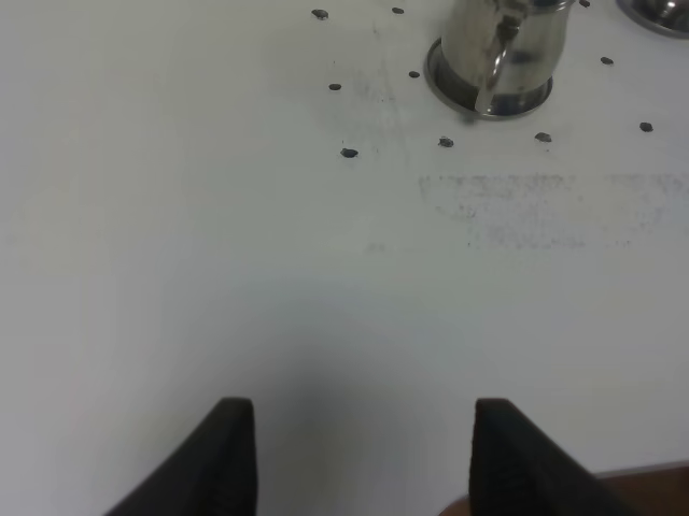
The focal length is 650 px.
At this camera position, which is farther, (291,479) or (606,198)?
(606,198)

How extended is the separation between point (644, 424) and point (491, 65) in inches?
9.50

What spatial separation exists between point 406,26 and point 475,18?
0.410 ft

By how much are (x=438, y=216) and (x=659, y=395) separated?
165 millimetres

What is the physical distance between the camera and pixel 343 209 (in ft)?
1.390

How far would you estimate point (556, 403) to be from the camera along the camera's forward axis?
0.358m

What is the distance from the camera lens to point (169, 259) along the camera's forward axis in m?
0.387

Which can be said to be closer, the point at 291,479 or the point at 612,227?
the point at 291,479

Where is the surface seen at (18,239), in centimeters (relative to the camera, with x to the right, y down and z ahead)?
(-18.8, -0.8, 38.4)

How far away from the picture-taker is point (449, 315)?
385 mm

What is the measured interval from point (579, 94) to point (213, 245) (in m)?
0.314

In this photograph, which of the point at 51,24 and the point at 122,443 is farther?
the point at 51,24

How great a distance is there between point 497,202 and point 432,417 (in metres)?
0.164

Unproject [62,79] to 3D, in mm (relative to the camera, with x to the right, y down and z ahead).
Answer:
(-196, -122, 463)

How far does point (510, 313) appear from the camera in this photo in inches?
15.35

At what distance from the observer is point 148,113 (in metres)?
0.453

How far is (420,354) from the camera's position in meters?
0.368

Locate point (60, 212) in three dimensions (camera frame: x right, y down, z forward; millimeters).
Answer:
(-170, -25, 398)

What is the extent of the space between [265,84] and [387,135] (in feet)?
0.324

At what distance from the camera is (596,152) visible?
483mm

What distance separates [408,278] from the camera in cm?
39.7
